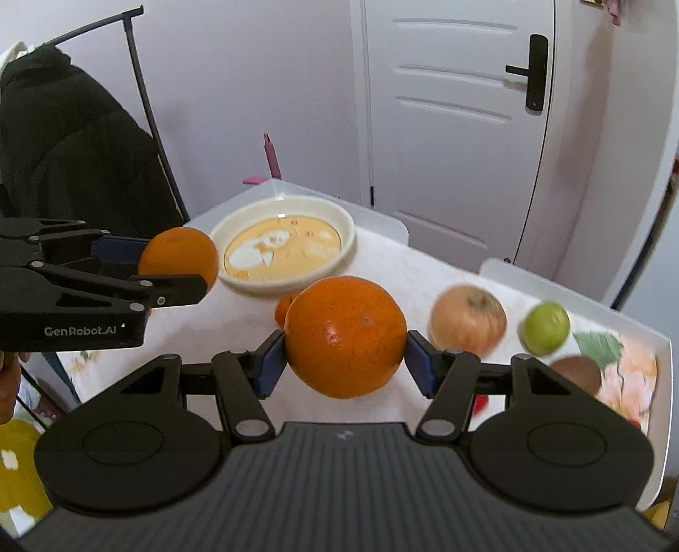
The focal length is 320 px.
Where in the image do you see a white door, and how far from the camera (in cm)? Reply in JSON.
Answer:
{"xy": [458, 128], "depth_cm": 109.0}

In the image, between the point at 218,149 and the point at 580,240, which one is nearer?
the point at 580,240

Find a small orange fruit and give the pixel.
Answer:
[283,311]

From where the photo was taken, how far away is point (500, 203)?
1148 millimetres

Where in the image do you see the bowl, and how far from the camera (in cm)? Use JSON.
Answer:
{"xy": [283, 251], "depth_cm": 42.8}

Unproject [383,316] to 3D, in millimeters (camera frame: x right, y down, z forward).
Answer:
(16, 21, 126)

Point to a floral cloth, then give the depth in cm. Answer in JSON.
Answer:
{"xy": [425, 272], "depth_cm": 38.0}

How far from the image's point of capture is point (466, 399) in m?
0.067

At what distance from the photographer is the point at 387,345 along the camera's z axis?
0.122m

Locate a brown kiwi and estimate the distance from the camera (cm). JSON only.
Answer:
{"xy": [579, 374], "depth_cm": 21.5}

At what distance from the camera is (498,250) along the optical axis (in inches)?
50.09

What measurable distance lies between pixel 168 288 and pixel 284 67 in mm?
1067

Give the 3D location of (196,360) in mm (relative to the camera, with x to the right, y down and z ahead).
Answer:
(-157, 103, 298)

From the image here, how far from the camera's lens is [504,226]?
3.911ft

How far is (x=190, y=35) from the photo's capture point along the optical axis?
638 mm

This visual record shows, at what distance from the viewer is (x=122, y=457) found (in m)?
0.039

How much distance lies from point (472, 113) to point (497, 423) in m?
1.219

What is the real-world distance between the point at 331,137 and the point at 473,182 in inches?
24.72

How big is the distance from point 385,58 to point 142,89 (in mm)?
984

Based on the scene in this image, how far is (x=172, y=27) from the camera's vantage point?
0.582 meters

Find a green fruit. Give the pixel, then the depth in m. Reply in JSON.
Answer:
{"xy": [546, 328], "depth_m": 0.253}

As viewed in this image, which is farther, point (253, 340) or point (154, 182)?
point (154, 182)

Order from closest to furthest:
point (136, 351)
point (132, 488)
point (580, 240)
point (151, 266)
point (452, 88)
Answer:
point (132, 488) < point (151, 266) < point (136, 351) < point (580, 240) < point (452, 88)
